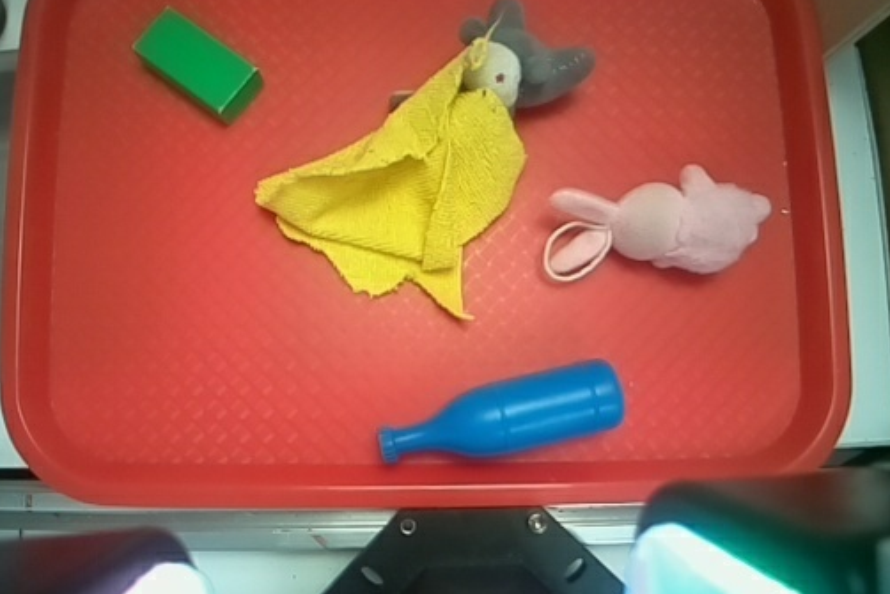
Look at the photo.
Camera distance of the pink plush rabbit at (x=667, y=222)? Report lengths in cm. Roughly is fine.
26 cm.
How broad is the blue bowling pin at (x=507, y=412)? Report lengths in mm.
33 mm.
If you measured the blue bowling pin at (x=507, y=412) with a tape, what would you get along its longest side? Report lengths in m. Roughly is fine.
0.11 m.
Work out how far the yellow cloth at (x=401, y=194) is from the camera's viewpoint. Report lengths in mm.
266 mm.
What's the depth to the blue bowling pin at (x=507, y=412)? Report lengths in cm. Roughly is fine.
26 cm.
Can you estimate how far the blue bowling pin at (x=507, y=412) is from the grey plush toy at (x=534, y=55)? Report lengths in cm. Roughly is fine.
16 cm.
